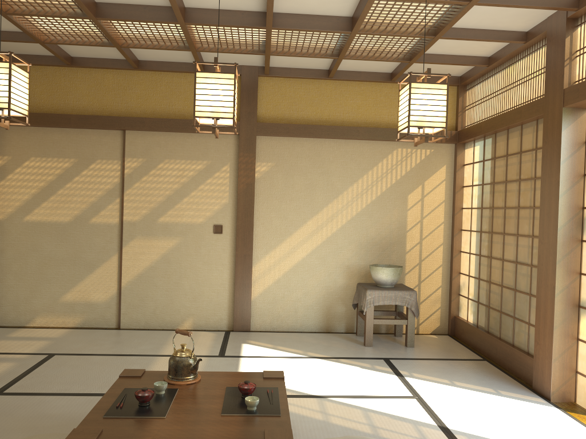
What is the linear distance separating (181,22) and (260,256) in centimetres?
268

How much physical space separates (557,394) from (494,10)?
299cm

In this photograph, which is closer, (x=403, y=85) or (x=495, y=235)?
(x=495, y=235)

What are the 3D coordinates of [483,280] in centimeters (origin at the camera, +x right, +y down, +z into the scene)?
(197, 63, 524)

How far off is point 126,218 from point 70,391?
236 cm

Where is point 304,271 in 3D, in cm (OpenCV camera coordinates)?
(13, 60, 583)

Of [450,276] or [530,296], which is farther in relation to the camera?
[450,276]

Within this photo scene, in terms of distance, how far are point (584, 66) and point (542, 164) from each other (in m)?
0.78

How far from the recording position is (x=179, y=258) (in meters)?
5.74

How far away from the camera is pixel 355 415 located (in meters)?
3.45

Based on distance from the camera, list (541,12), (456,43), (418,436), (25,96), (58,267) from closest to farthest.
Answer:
(25,96) < (418,436) < (541,12) < (456,43) < (58,267)

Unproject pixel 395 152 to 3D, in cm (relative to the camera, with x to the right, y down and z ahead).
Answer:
(119, -78, 588)

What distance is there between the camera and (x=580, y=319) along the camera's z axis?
384 cm

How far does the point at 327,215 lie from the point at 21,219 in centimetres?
342

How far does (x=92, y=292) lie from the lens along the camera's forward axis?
18.7 feet

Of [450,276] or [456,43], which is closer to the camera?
[456,43]

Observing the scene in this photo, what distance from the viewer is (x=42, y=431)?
3.05 metres

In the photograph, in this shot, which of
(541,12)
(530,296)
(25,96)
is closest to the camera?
(25,96)

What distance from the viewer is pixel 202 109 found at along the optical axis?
2709 mm

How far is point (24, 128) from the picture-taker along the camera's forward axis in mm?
5635

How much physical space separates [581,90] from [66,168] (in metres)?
5.03

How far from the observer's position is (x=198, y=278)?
227 inches

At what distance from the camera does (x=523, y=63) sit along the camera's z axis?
180 inches
